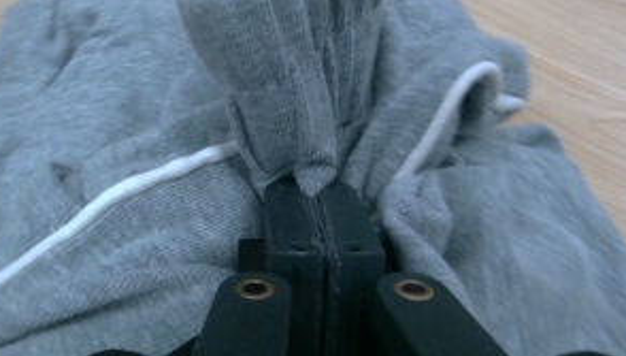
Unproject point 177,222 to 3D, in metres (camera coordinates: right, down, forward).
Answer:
(-0.033, 0.011, 0.108)

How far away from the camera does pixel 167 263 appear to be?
4.00 inches

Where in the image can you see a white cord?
(58, 239)

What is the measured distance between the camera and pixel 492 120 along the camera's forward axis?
0.451 ft

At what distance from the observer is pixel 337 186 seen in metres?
0.112

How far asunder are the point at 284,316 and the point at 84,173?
0.271 feet

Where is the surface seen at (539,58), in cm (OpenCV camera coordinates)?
(8.6, -4.6, 18.7)

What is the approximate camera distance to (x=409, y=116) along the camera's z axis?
120 mm

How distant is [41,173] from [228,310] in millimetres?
86

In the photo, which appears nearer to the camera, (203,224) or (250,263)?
(250,263)

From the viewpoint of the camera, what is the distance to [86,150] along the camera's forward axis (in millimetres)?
128

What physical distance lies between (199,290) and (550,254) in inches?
3.16

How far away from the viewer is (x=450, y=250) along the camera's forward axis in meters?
0.108

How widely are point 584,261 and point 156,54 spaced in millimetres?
136

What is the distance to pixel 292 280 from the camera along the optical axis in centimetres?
7.8

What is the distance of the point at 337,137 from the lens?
0.404 ft

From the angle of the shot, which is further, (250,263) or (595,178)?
(595,178)

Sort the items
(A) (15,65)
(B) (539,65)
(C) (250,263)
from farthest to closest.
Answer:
(B) (539,65) → (A) (15,65) → (C) (250,263)
